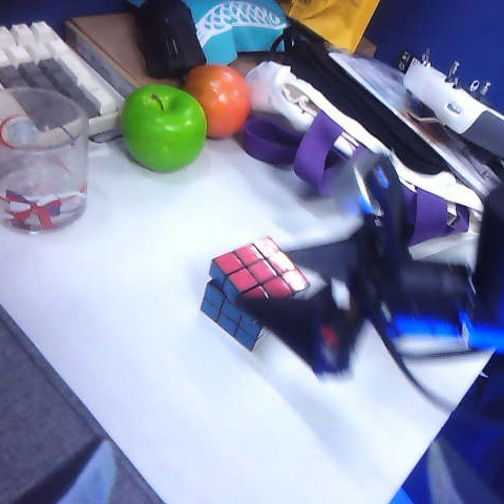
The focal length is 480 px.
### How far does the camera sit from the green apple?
17.3 in

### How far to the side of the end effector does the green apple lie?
left 5.2 in

